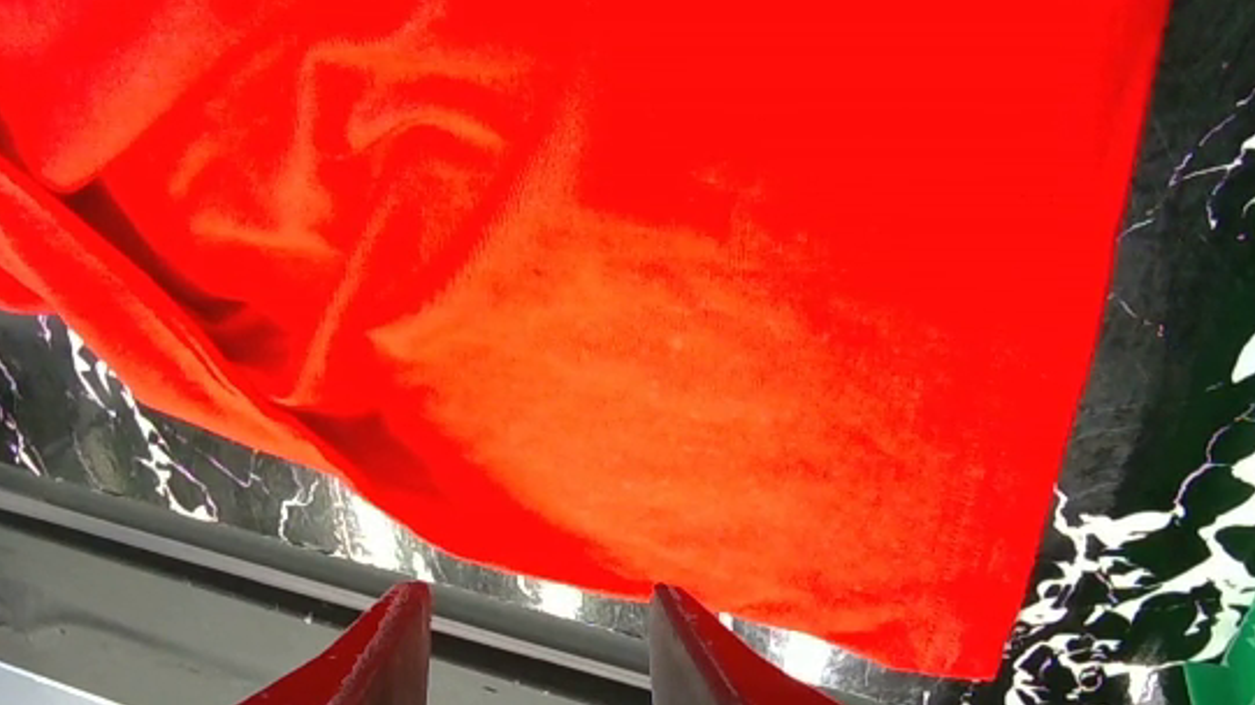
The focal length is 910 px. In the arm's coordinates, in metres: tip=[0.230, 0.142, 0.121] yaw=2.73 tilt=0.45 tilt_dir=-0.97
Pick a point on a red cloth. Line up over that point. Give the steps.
Red cloth: at (659, 251)
Spot straight below the gripper: (702, 318)
Gap right in the image ≈ -0.012 m
Gap up in the image ≈ 0.017 m
Image right, in the arm's axes = (cos(yaw), sin(yaw)) = (cos(2.73), sin(2.73)) = (-0.916, 0.400)
Image up, in the arm's axes = (-sin(yaw), cos(yaw)) = (-0.400, -0.916)
Move = gap right * image right + gap up * image up = -0.012 * (-0.916, 0.400) + 0.017 * (-0.400, -0.916) = (0.004, -0.020) m
New position = tip + move = (0.230, 0.142) + (0.004, -0.020) = (0.234, 0.122) m
Distance to move = sqrt(0.004^2 + (-0.020)^2) = 0.02040 m
Already lined up (within 0.02 m)? 0.02040 >= 0.02, so no
